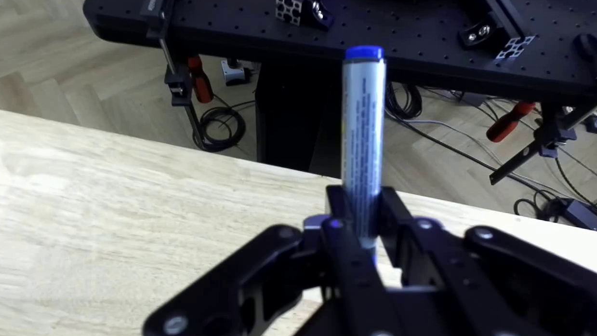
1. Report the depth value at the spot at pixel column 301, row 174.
About 16.1 inches
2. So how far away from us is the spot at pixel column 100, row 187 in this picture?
About 14.9 inches
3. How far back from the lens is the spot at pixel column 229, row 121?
About 48.9 inches
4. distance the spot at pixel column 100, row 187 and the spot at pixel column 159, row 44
About 8.1 inches
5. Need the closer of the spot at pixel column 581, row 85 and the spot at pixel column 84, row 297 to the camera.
The spot at pixel column 84, row 297
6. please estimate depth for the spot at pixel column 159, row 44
About 18.3 inches
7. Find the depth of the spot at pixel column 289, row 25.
About 18.1 inches
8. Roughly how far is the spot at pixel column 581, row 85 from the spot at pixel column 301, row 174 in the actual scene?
About 14.1 inches
